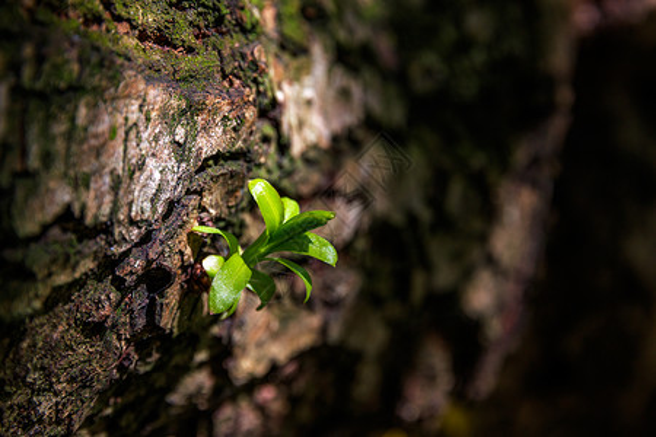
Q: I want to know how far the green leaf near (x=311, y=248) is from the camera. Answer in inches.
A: 6.3in
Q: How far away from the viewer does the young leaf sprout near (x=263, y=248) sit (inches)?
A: 6.3in
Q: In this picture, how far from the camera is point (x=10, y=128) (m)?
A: 0.119m
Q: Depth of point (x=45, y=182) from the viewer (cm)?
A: 12.6cm
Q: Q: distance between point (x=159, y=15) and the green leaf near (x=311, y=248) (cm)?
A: 8.5cm
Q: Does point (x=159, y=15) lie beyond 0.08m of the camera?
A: yes
